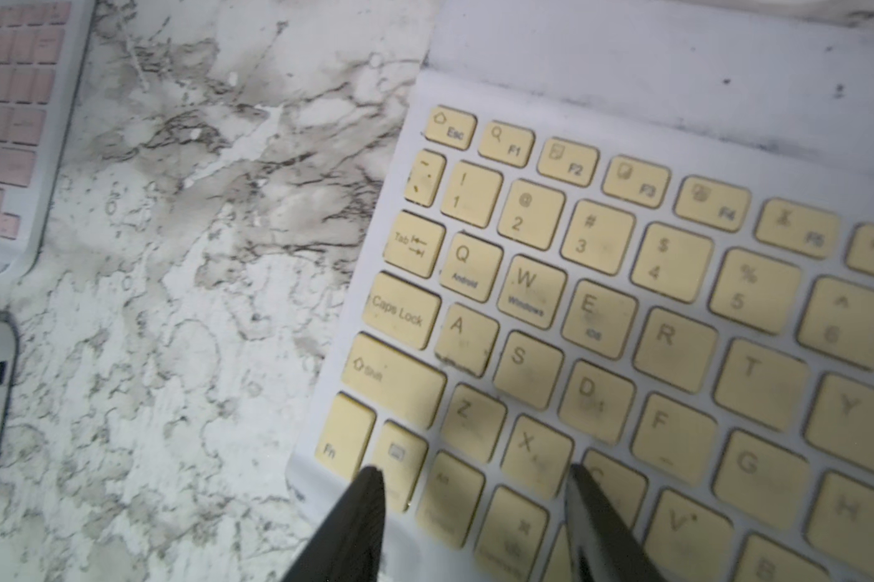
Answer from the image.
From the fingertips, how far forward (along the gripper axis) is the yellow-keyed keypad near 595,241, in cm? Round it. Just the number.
2

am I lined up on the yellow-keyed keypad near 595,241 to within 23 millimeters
no

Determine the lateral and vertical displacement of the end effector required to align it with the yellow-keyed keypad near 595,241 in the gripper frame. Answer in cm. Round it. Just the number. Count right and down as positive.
[3, -5]

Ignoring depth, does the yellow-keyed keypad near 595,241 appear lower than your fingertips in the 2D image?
no

